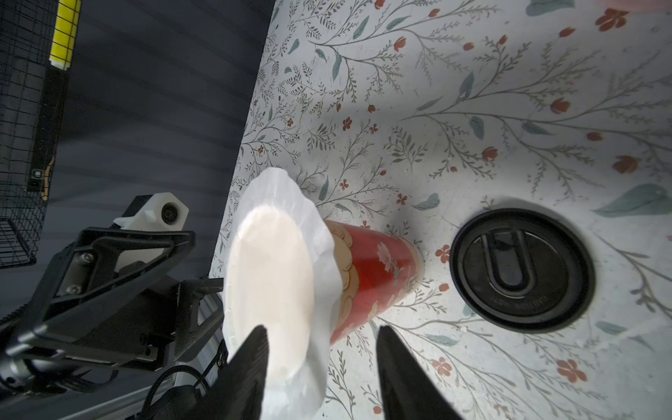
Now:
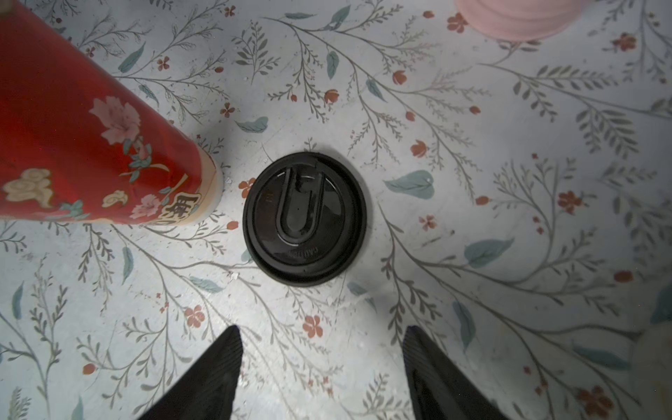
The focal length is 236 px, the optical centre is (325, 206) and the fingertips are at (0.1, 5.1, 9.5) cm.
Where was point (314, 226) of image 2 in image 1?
[533, 277]
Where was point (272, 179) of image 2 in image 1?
[471, 246]
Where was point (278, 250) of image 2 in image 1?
[503, 304]
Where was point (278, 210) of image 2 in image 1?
[488, 271]
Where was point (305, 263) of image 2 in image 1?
[539, 312]
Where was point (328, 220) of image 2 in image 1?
[547, 269]
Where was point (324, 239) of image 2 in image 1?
[550, 287]
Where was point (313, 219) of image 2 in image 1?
[528, 272]
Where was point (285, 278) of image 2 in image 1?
[518, 326]
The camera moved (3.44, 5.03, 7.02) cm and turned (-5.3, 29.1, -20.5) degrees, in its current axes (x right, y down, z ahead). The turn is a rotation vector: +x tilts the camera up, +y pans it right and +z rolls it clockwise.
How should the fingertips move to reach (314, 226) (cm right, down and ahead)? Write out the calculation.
In image 1: (533, 277)
Lens distortion: small
Corrected for the turn = (533, 277) rotated by (5.3, -29.1, 20.5) degrees = (352, 275)
Disparity in y = 275 − 226 = 49 px
Pixels from centre = 275 − 206 = 69 px
Depth = (focal length × move down − pixels from centre × move ahead) / disparity = (236 × 5.03 − 69 × 7.02) / 49 = (1187.08 − 484.38) / 49 = 702.7 / 49 = 14.3 cm
Right of the camera = (x − centre x) × depth / focal length = (314 − 325) × 14.3 / 236 = -0.7 cm
Down from the camera = (y − centre y) × depth / focal length = (226 − 206) × 14.3 / 236 = 1.2 cm
Offset = (right, down, depth) − fingertips = (-0.7, 1.2, 14.3) − (0.1, 5.1, 9.5) = (-0.8, -3.9, 4.8) cm
Would the fingertips close on that exact spot? no
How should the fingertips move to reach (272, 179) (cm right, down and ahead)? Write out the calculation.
In image 1: (471, 246)
Lens distortion: small, but non-square pixels can throw off triangulation
Estimated depth ≈ 16.6 cm
Right of the camera = (x − centre x) × depth / focal length = (272 − 325) × 16.6 / 236 = -3.7 cm
Down from the camera = (y − centre y) × depth / focal length = (179 − 206) × 16.6 / 236 = -1.9 cm
Offset = (right, down, depth) − fingertips = (-3.7, -1.9, 16.6) − (0.1, 5.1, 9.5) = (-3.8, -7.0, 7.1) cm
Would the fingertips close on that exact spot? no
